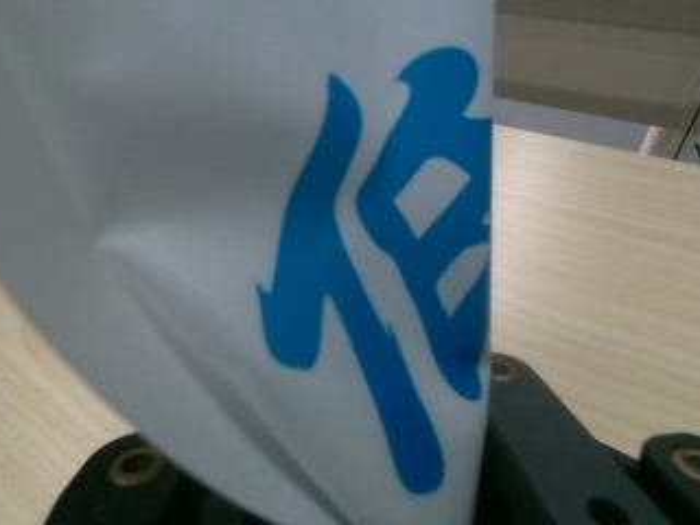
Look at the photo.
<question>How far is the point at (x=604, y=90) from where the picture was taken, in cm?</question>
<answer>126.1cm</answer>
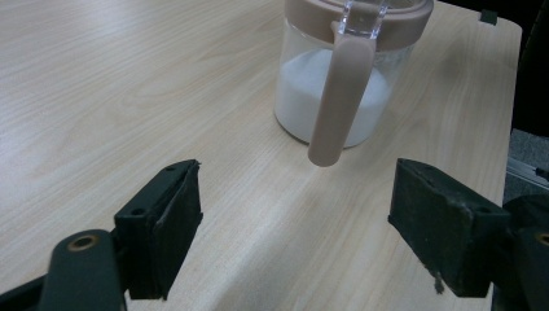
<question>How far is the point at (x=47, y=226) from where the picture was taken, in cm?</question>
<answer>14.6cm</answer>
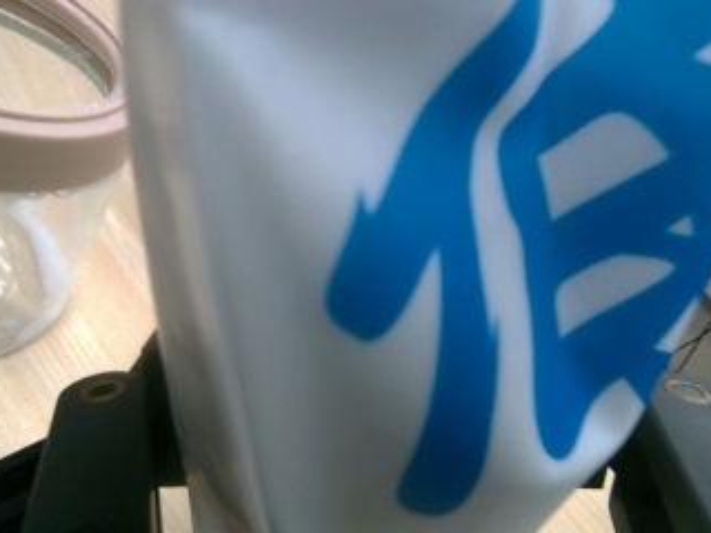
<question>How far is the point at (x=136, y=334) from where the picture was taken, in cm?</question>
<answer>18.2cm</answer>
